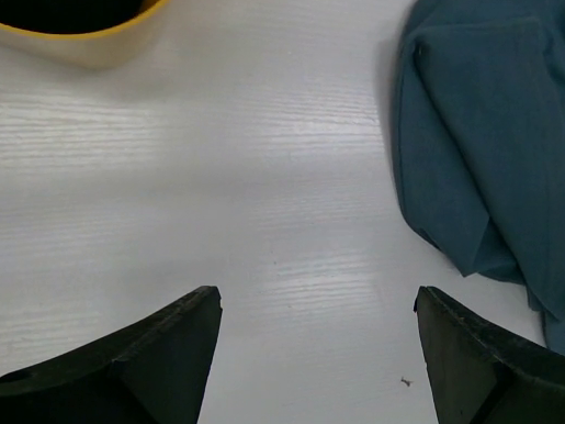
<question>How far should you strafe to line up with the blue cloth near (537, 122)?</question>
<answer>16.3 cm to the right</answer>
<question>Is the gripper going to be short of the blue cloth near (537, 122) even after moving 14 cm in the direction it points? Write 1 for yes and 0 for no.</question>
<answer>1</answer>
